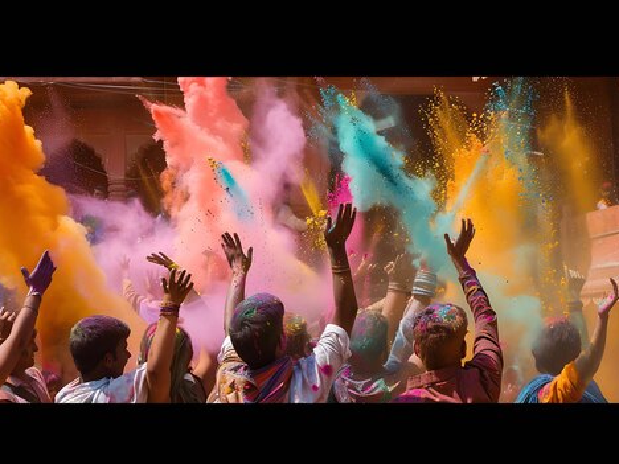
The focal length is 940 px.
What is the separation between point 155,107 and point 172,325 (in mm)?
1952

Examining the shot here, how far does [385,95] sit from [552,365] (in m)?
1.96

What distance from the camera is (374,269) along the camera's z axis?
5742 millimetres

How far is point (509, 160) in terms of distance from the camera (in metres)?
5.98

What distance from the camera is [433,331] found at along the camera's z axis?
4260 millimetres

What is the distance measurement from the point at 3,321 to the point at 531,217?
321 cm

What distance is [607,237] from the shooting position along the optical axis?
19.2 feet

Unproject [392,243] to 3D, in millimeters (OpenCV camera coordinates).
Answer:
(513, 74, 5816)

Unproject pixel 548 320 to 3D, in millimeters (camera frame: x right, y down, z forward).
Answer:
(1426, 529, 5588)

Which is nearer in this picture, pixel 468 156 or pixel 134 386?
pixel 134 386

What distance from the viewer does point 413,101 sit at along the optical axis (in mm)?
5853

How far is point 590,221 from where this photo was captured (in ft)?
19.3

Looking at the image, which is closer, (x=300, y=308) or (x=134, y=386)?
(x=134, y=386)

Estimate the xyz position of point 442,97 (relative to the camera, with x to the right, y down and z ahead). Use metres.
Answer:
(0.82, -0.84, 5.80)

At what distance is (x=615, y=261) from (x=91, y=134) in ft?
11.0

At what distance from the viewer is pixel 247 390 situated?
437cm

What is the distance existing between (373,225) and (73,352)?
2173 millimetres

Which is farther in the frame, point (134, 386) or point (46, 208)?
point (46, 208)

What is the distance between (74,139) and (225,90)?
96 cm

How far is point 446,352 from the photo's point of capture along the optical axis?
4232mm

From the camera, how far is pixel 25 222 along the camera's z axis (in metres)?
5.59
